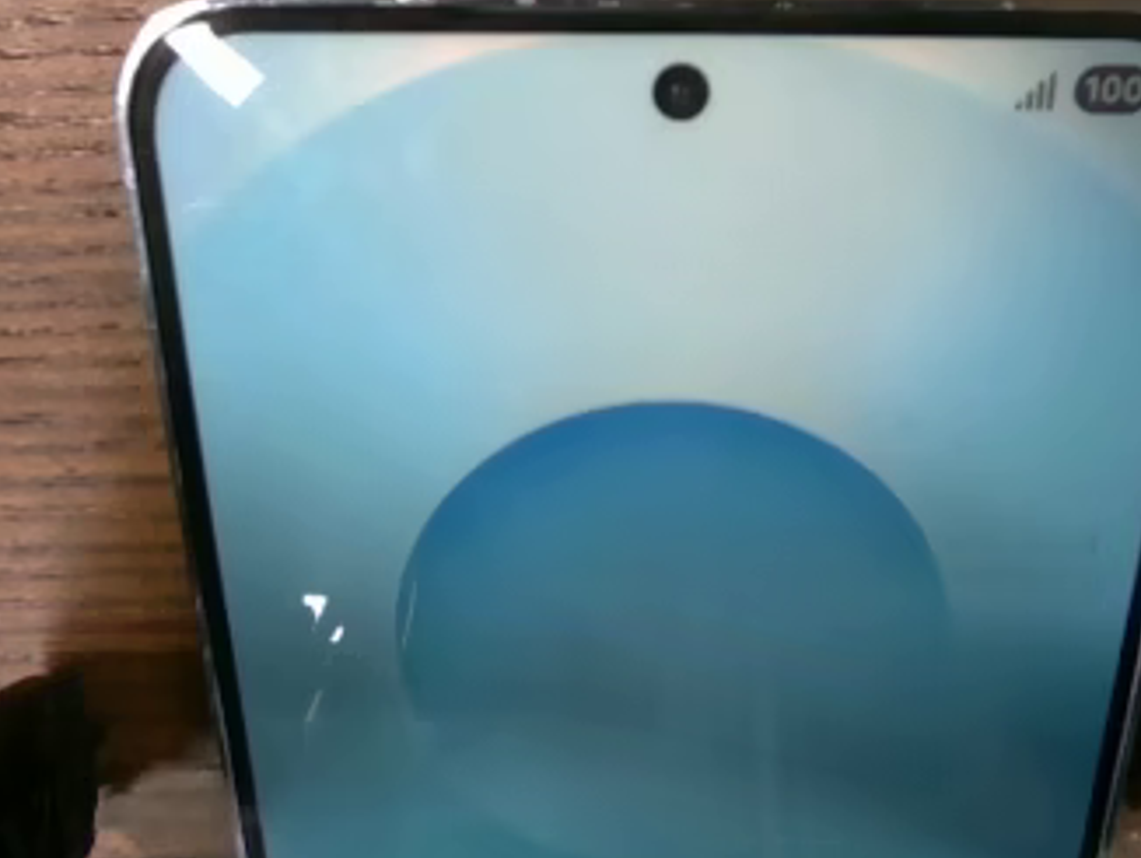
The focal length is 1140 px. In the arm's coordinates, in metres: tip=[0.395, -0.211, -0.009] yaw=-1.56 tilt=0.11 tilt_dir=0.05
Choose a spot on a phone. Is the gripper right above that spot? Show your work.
Phone: pixel (687, 302)
Spot straight below the gripper: (634, 748)
Error right in the image ≈ 0.003 m
Error up in the image ≈ 0.040 m
Image right, in the arm's axes = (cos(yaw), sin(yaw)) = (cos(-1.56), sin(-1.56)) = (0.011, -1.000)
Image up, in the arm's axes = (-sin(yaw), cos(yaw)) = (1.000, 0.011)
Move = error right · image right + error up · image up = 0.003 · (0.011, -1.000) + 0.040 · (1.000, 0.011) = (0.040, -0.003) m
New position = tip + move = (0.395, -0.211) + (0.040, -0.003) = (0.435, -0.214) m
Length of the move = √(0.040² + (-0.003)²) = 0.040 m
Lined up (within 0.02 m)? 0.040 ≥ 0.02, so no
